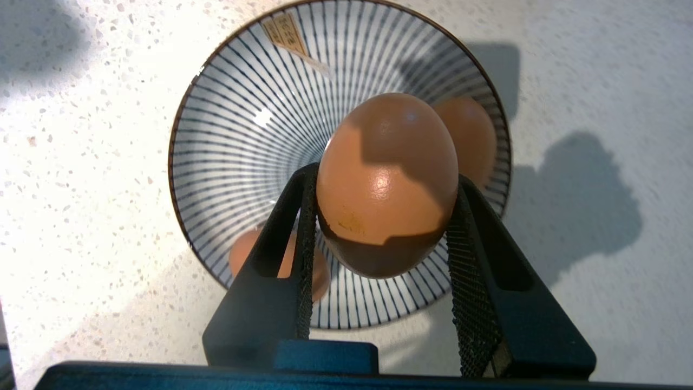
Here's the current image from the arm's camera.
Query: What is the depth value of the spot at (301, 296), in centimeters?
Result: 7.5 cm
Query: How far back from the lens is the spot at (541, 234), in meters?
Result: 0.240 m
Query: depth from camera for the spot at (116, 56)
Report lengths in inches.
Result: 7.4 in
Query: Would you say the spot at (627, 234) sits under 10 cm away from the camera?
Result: No
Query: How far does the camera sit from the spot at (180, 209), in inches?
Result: 7.2 in
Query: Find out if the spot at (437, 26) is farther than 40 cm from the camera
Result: No
